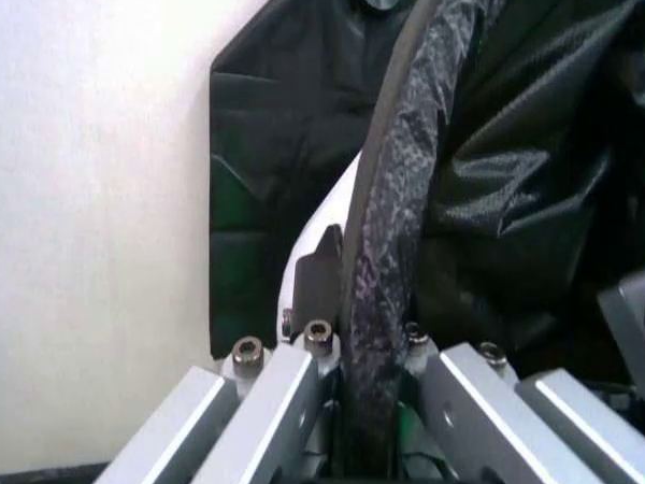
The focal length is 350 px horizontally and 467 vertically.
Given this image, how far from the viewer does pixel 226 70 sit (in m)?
0.33

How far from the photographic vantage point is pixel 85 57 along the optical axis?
1.015ft

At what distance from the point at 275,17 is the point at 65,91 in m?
0.20

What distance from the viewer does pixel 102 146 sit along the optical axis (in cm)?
33.4

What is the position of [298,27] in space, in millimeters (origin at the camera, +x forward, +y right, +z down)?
(333, -23, -152)

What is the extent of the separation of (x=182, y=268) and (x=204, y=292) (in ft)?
0.11

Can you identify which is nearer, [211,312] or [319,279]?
[319,279]

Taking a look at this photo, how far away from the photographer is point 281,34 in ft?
1.09

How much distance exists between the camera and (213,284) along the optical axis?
1.233 ft

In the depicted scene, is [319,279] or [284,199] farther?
[284,199]

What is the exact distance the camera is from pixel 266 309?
399 millimetres

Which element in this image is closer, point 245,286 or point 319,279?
point 319,279

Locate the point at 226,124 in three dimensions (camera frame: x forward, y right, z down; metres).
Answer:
(0.341, -0.094, -0.086)

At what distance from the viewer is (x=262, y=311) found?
0.40 m

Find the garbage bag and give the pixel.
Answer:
(397, 203)

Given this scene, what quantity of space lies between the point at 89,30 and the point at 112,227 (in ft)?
0.46

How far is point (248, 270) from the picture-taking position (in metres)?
0.38

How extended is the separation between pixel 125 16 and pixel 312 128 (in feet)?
0.61

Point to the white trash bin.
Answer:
(332,203)
